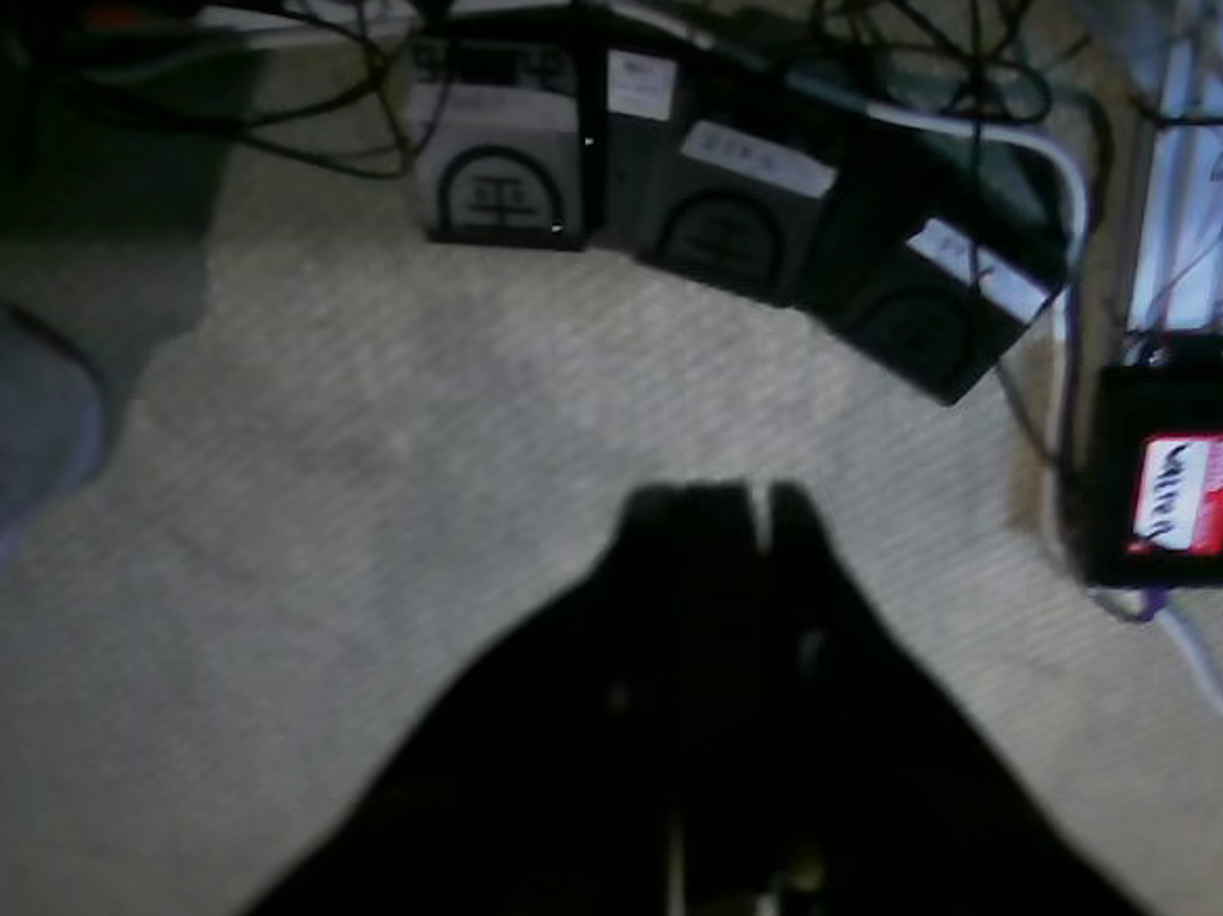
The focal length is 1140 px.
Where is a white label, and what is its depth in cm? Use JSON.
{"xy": [774, 164], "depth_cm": 57.9}
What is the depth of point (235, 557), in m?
0.777
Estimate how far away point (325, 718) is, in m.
0.850
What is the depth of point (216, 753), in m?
0.878
